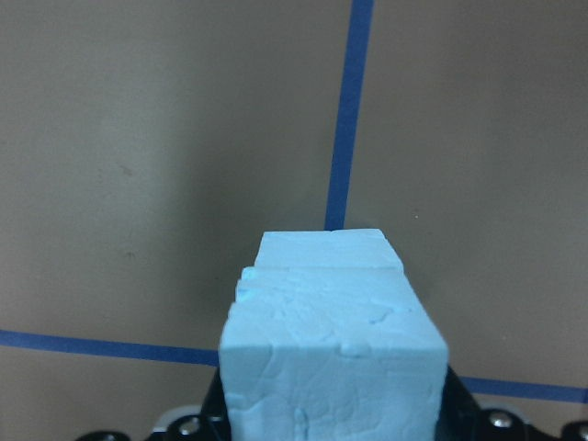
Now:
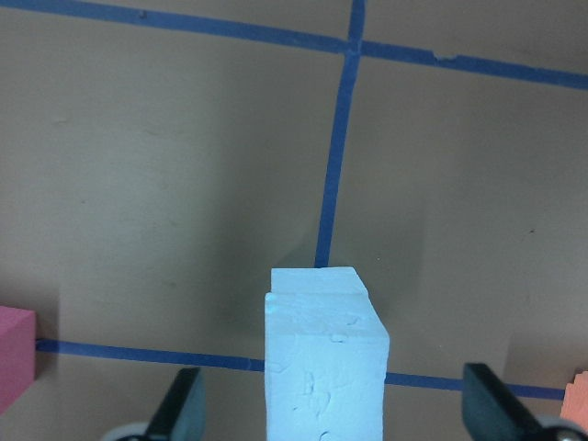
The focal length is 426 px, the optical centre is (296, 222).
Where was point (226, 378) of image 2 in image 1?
[208, 378]
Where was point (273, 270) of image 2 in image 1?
[265, 234]
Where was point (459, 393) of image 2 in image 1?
[527, 402]
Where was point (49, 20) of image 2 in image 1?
out of view
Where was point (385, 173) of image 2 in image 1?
[428, 87]
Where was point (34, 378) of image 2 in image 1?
out of view
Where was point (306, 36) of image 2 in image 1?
out of view
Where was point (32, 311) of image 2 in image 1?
out of view
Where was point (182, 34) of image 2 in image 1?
out of view
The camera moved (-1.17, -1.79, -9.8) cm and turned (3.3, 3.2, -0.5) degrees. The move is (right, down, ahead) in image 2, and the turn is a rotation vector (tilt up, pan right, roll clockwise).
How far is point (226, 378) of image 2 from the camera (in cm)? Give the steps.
Same point in image 1: (208, 378)
Lens distortion: small
With the camera's turn undone = (208, 378) rotated by (-3.3, -3.2, 0.5) degrees = (179, 408)
Parallax in x = 179 - 226 = -47 px
Pixels from centre = 179 - 296 = -117 px
Depth = (focal length · move right - pixels from centre · move ahead) / parallax = (426 · (-1.17) - (-117) · (-9.8)) / (-47) = (-498.42 - 1146.6) / (-47) = -1645.02 / (-47) = 35.0 cm
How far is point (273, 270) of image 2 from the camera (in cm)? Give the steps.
Same point in image 1: (265, 234)
Lens distortion: small
With the camera's turn undone = (265, 234) rotated by (-3.3, -3.2, 0.5) degrees = (241, 258)
Parallax in x = 241 - 273 = -32 px
Pixels from centre = 241 - 296 = -55 px
Depth = (focal length · move right - pixels from centre · move ahead) / parallax = (426 · (-1.17) - (-55) · (-9.8)) / (-32) = (-498.42 - 539) / (-32) = -1037.42 / (-32) = 32.4 cm
